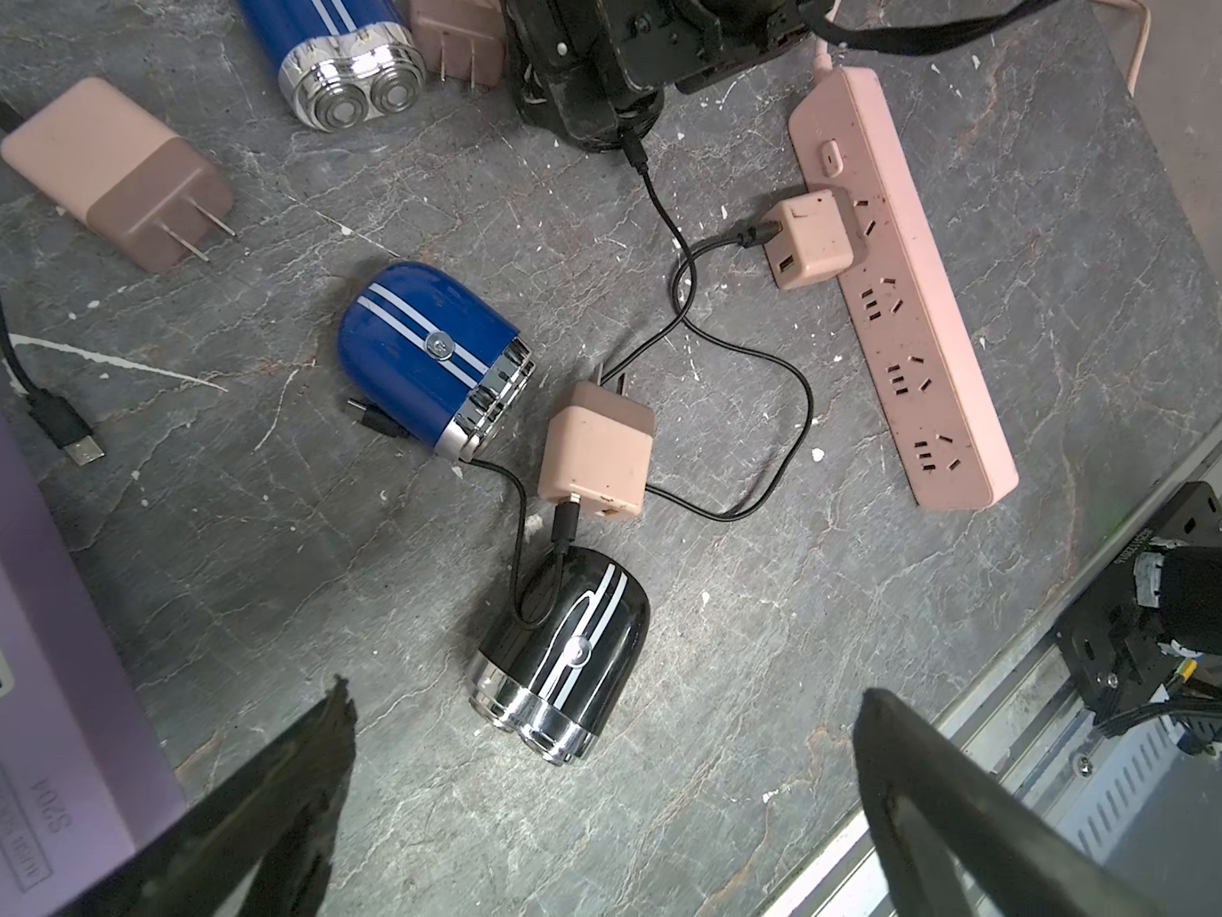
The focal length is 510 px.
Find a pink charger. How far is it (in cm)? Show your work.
Location: (597, 461)
Edges: (546, 439), (650, 457)
Size in the image = √((650 - 546)² + (457 - 439)²) = 106 px
True size ≈ 4.2 cm
Distance from the camera = focal length × true size / size in the image = 510 × 4.2 / 106 = 20.2 cm
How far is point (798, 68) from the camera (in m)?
0.315
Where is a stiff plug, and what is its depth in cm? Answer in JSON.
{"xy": [635, 153], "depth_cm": 24.4}
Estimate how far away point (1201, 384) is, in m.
0.415
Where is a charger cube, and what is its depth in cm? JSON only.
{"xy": [814, 238], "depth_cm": 26.6}
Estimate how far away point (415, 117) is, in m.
0.233
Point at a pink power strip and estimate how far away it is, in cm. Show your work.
Location: (905, 317)
Edges: (815, 63), (974, 510)
Size in the image = √((974 - 815)² + (510 - 63)²) = 474 px
True size ≈ 26.6 cm
Distance from the camera = focal length × true size / size in the image = 510 × 26.6 / 474 = 28.6 cm
